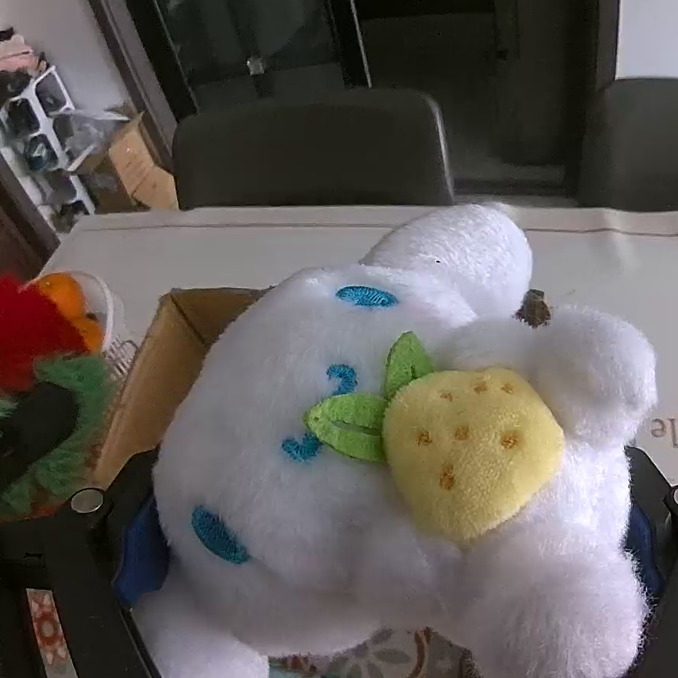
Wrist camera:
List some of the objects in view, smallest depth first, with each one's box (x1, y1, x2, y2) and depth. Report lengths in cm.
cardboard box: [92, 289, 261, 488], 30.0 cm
white basket: [65, 269, 139, 382], 41.9 cm
orange fruit: [71, 316, 104, 353], 42.5 cm
orange fruit: [33, 272, 87, 320], 43.0 cm
black chair: [173, 89, 454, 209], 52.0 cm
cardboard box: [78, 117, 178, 213], 152.1 cm

